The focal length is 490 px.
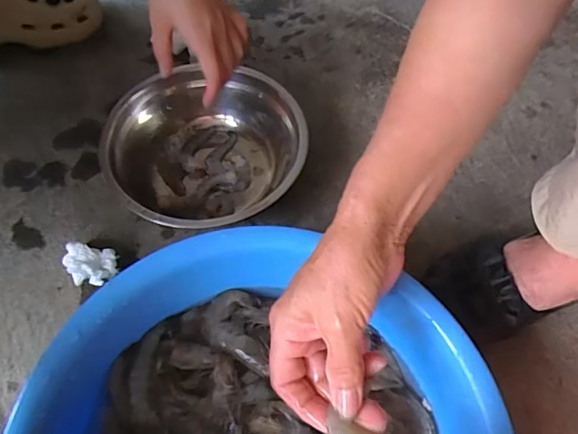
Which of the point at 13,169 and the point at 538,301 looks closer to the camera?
the point at 538,301

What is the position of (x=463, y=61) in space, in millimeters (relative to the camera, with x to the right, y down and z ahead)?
(106, -95, 298)

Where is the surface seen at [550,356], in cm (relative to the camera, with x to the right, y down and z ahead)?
(25.4, 13.5, 47.5)

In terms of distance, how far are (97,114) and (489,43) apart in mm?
483

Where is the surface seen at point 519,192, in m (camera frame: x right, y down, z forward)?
(0.265, -0.028, 0.562)

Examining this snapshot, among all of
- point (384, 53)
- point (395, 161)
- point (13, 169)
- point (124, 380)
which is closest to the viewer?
point (395, 161)

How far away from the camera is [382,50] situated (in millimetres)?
671

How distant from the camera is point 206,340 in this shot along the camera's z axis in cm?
41.7

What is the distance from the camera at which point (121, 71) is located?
66.0cm

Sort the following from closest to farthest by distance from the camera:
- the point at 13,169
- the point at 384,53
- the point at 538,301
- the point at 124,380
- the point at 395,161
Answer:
1. the point at 395,161
2. the point at 124,380
3. the point at 538,301
4. the point at 13,169
5. the point at 384,53

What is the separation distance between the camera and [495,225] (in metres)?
0.540

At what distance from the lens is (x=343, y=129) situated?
2.005 ft

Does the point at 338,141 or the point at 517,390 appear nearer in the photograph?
the point at 517,390

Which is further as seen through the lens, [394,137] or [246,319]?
[246,319]

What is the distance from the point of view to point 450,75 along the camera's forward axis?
29.8 cm

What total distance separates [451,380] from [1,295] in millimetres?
436

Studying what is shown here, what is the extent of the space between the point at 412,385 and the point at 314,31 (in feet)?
1.630

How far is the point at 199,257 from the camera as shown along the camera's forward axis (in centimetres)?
39.5

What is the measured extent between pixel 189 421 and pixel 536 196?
0.316 meters

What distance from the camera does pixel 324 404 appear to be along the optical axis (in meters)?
0.305

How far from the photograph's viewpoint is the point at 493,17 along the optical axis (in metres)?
0.296

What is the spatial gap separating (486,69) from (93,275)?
400 mm

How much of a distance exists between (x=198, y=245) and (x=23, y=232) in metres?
0.256
